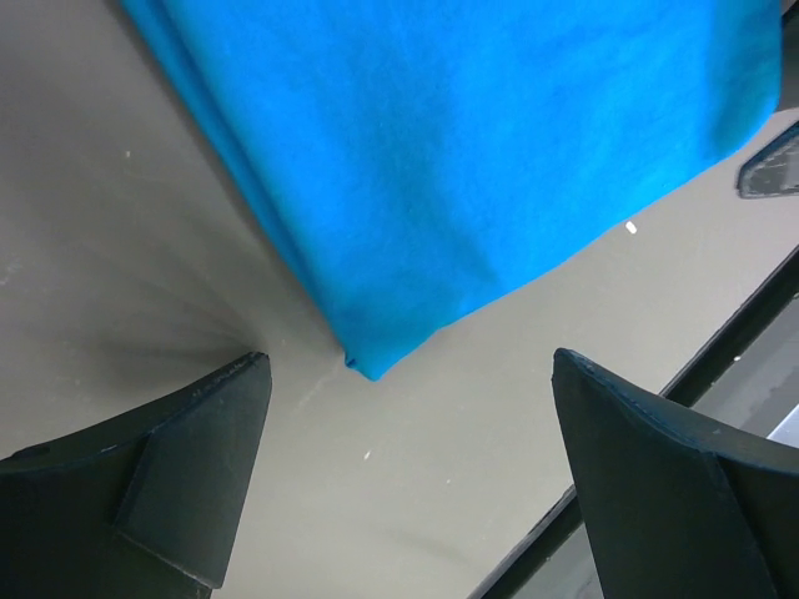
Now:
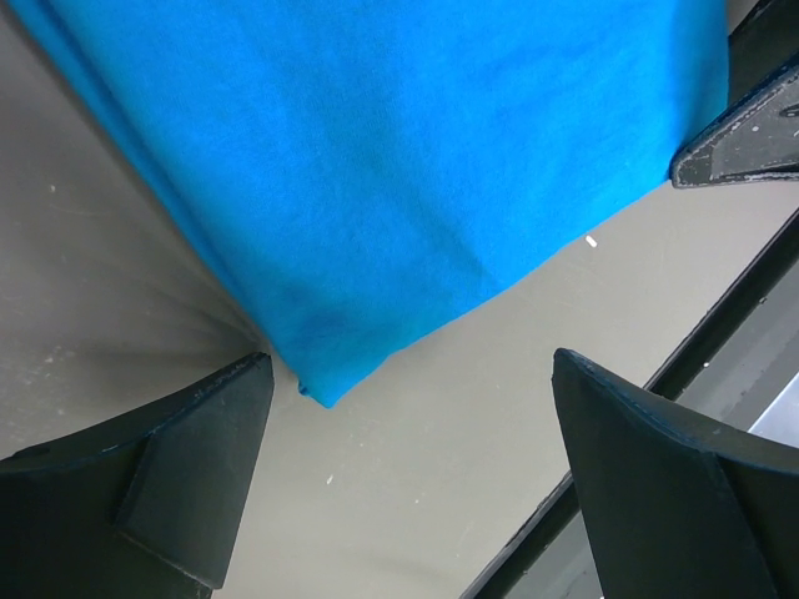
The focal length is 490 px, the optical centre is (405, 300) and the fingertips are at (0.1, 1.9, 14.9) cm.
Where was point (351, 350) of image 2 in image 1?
[400, 323]
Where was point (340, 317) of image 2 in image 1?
[392, 289]
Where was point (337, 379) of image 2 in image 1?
[384, 353]
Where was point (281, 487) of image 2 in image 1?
[318, 460]
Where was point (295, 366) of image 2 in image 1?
[345, 337]
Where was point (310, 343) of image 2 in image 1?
[361, 315]
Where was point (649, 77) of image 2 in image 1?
[701, 61]
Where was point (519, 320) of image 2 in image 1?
[557, 302]
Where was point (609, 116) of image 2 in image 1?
[661, 99]
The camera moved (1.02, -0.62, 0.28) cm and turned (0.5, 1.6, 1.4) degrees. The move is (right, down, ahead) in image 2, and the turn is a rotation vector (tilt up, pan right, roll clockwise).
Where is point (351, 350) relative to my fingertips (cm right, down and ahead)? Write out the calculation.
Same point in image 1: (400, 323)
Lens distortion: small
Without the rotation = (400, 323) rotated by (-0.5, -1.6, -1.4) degrees = (387, 328)
Parallax in x = 387 − 351 = 36 px
Pixels from centre = 387 − 405 = -18 px
Depth = (focal length × move right − pixels from centre × move ahead) / parallax = (490 × 1.02 − (-18) × 0.28) / 36 = (499.8 − (-5.04)) / 36 = 504.84 / 36 = 14.0 cm
Right of the camera = (x − centre x) × depth / focal length = (351 − 405) × 14.0 / 490 = -1.5 cm
Down from the camera = (y − centre y) × depth / focal length = (350 − 300) × 14.0 / 490 = 1.4 cm
From the fingertips = (right, down, depth) − fingertips = (-1.5, 1.4, 14.0) − (0.1, 1.9, 14.9) = (-1.6, -0.5, -0.9) cm
Is that point where the fingertips would close? maybe
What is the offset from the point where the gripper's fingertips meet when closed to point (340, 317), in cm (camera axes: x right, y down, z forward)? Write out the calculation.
Same point in image 1: (392, 289)
Lens distortion: small
Without the rotation = (392, 289) rotated by (-0.5, -1.6, -1.4) degrees = (378, 294)
Parallax in x = 378 − 340 = 38 px
Pixels from centre = 378 − 405 = -27 px
Depth = (focal length × move right − pixels from centre × move ahead) / parallax = (490 × 1.02 − (-27) × 0.28) / 38 = (499.8 − (-7.56)) / 38 = 507.36 / 38 = 13.4 cm
Right of the camera = (x − centre x) × depth / focal length = (340 − 405) × 13.4 / 490 = -1.8 cm
Down from the camera = (y − centre y) × depth / focal length = (317 − 300) × 13.4 / 490 = 0.5 cm
From the fingertips = (right, down, depth) − fingertips = (-1.8, 0.5, 13.4) − (0.1, 1.9, 14.9) = (-1.9, -1.4, -1.5) cm
Is that point where the fingertips would close? no
